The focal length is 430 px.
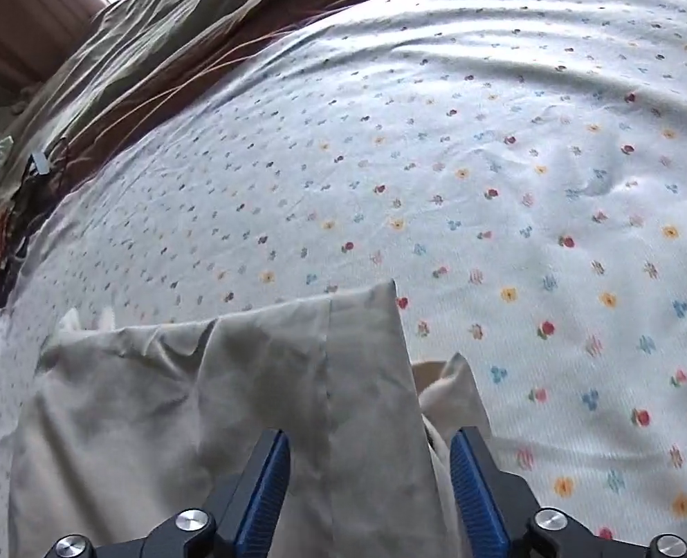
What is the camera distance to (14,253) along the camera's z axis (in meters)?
0.599

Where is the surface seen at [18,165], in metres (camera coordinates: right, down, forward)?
(-0.809, -0.310, 0.810)

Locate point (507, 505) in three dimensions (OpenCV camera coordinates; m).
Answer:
(0.033, 0.046, 0.074)

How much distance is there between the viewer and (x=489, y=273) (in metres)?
0.183

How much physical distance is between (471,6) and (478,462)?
15.47 inches

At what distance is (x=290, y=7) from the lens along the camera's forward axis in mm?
514

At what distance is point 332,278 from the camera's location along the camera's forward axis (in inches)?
8.88

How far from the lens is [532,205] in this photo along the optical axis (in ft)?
0.624

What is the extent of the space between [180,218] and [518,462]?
1.050ft

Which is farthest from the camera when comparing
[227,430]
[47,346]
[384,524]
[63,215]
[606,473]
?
[63,215]

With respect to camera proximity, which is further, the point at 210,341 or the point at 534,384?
the point at 210,341

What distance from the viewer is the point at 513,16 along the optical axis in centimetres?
29.4

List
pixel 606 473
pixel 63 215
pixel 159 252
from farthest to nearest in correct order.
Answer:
1. pixel 63 215
2. pixel 159 252
3. pixel 606 473

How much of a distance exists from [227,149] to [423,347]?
289 mm

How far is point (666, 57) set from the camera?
0.197 meters

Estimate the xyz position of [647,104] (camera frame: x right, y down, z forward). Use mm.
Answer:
(171, -108, 186)

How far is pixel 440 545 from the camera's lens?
88 mm

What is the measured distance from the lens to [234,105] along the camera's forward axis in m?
0.433

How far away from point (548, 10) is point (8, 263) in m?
0.856

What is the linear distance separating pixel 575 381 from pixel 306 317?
10.0 centimetres

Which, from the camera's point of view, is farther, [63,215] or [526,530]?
[63,215]

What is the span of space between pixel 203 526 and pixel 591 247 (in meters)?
0.176
